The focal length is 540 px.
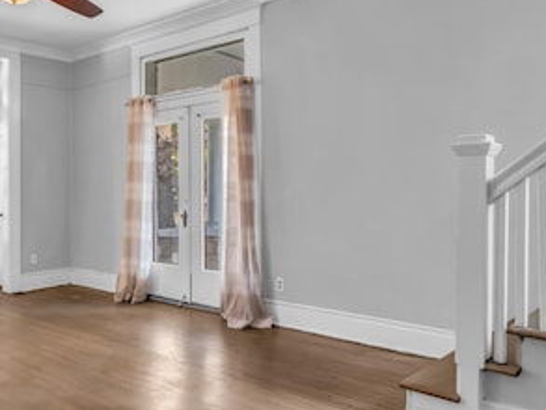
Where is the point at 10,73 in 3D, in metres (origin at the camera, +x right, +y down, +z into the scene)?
(-3.04, -1.51, 5.89)

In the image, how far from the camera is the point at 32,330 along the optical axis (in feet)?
14.4

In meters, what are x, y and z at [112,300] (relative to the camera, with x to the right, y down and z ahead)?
(-1.73, 1.02, 5.59)

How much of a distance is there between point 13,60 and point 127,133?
65.9 inches

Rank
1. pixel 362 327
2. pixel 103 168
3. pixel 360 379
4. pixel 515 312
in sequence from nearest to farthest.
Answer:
pixel 515 312
pixel 360 379
pixel 362 327
pixel 103 168

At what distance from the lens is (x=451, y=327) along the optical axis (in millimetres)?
3710

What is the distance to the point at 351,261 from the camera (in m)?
4.19

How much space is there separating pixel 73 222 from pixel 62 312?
1719mm

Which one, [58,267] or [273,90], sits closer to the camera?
[273,90]

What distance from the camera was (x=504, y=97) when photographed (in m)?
3.50

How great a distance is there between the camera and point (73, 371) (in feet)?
11.2

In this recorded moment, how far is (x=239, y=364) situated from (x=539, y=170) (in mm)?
2203

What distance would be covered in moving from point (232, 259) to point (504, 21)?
2684mm

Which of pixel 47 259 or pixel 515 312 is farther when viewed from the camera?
pixel 47 259

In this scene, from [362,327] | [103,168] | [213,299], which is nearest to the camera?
[362,327]

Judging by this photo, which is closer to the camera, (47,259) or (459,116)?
(459,116)

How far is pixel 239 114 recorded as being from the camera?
461 cm

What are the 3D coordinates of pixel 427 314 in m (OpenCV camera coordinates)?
(1.04, 0.75, 3.82)

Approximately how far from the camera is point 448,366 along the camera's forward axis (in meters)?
2.99

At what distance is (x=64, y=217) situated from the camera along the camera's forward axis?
21.1ft

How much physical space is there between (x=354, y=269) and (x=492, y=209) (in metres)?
1.67

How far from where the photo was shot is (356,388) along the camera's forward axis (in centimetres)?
326

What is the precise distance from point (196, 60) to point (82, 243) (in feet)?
8.80
